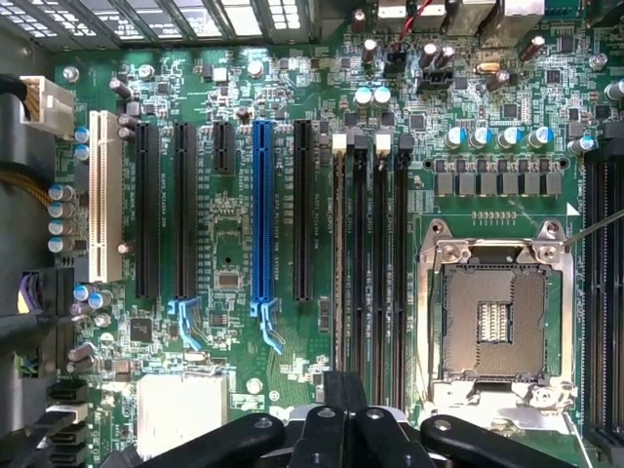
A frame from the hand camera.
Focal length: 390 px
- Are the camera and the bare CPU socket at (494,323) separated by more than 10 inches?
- no
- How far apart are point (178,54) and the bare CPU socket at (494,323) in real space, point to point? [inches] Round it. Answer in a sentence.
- The Euclidean distance from point (178,54) to the bare CPU socket at (494,323) measures 8 inches.
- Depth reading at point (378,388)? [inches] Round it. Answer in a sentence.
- The distance between the lens and point (378,388) is 8 inches.
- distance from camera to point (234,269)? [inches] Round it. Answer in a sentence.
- In camera coordinates, point (234,269) has a depth of 8 inches.
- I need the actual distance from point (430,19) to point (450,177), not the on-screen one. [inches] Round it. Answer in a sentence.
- Point (450,177) lies at a distance from point (430,19) of about 3 inches.
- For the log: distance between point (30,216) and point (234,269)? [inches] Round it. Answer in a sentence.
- The 3D distance between point (30,216) and point (234,269) comes to 4 inches.
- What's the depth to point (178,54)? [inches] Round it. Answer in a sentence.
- In this image, the depth of point (178,54) is roughly 8 inches.
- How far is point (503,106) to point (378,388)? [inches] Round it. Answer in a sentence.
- Taking depth into account, point (503,106) and point (378,388) are 6 inches apart.
